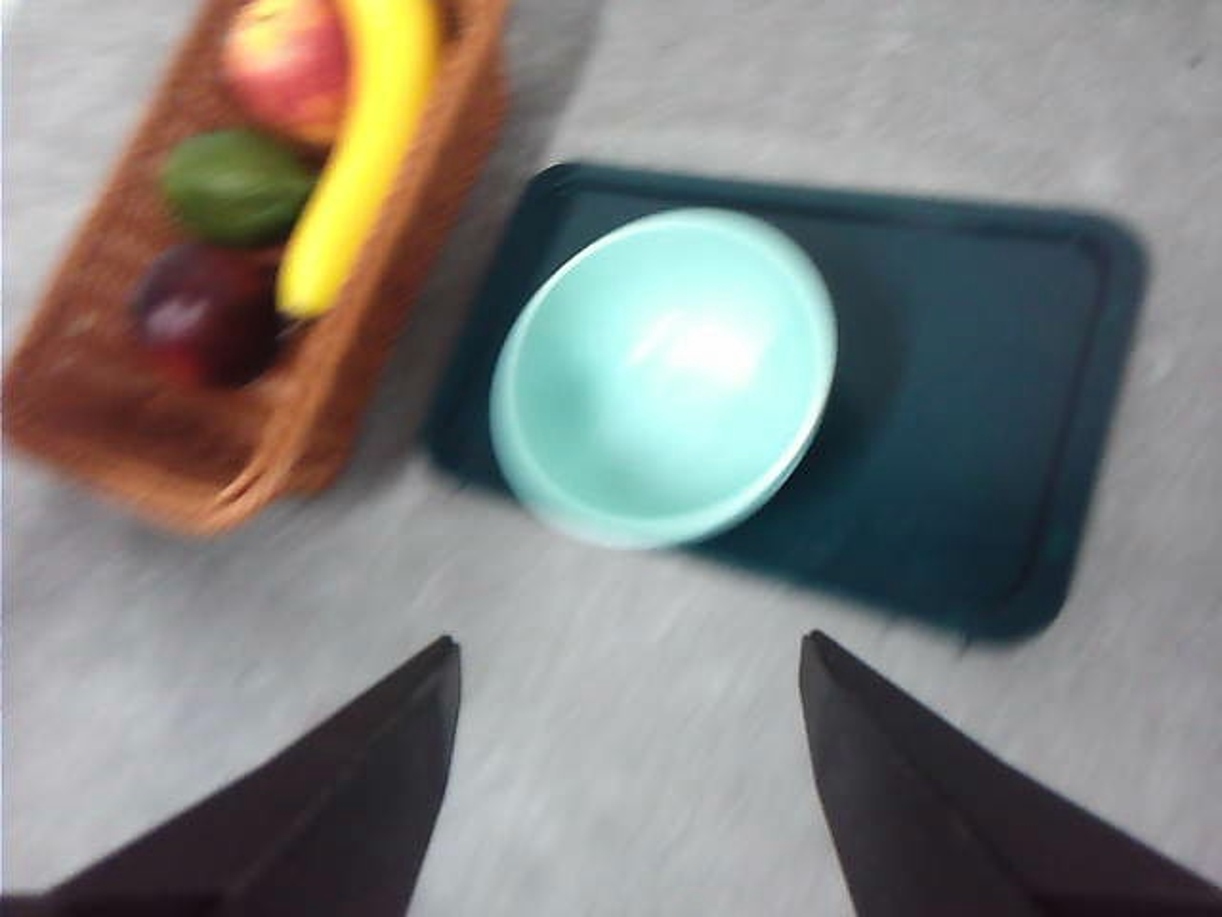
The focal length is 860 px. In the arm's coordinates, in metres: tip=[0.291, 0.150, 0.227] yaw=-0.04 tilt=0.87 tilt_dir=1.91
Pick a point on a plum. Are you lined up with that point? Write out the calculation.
Plum: at (201, 306)
Going straight down, the gripper lands at: (859, 768)
Error right in the image ≈ -0.260 m
Error up in the image ≈ 0.199 m
Image right, in the arm's axes = (cos(yaw), sin(yaw)) = (cos(-0.04), sin(-0.04)) = (0.999, -0.040)
Image up, in the arm's axes = (-sin(yaw), cos(yaw)) = (0.040, 0.999)
Move = error right × image right + error up × image up = -0.260 × (0.999, -0.040) + 0.199 × (0.040, 0.999) = (-0.252, 0.209) m
Target = tip + move = (0.291, 0.150) + (-0.252, 0.209) = (0.039, 0.359) m
Distance to move = √((-0.252)² + 0.209²) = 0.327 m
Lined up (within 0.02 m)? 0.327 ≥ 0.02, so no
